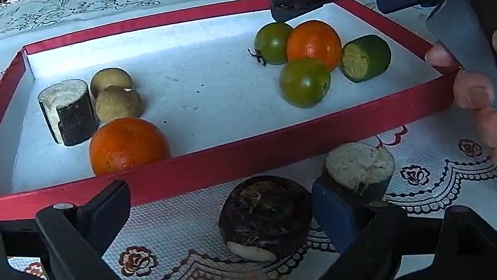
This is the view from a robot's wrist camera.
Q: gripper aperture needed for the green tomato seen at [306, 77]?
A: 1.3 inches.
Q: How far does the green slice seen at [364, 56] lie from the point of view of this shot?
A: 10.1 inches.
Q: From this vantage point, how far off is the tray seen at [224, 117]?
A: 9.7 inches.
